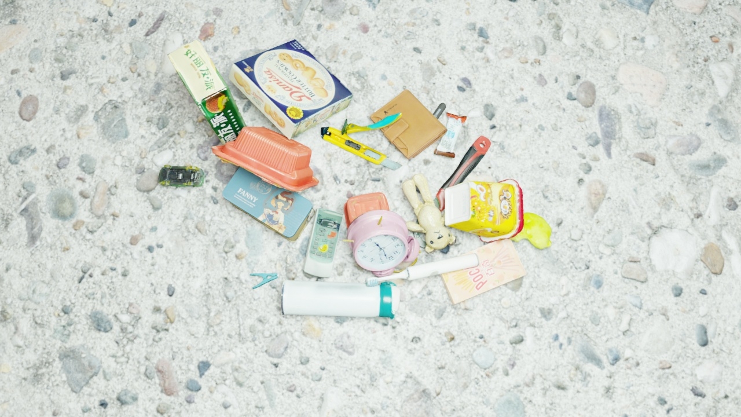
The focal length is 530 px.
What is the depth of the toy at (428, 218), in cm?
103.7
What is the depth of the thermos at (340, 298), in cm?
101.6
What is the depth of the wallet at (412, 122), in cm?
110.6
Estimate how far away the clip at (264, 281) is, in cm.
104.7
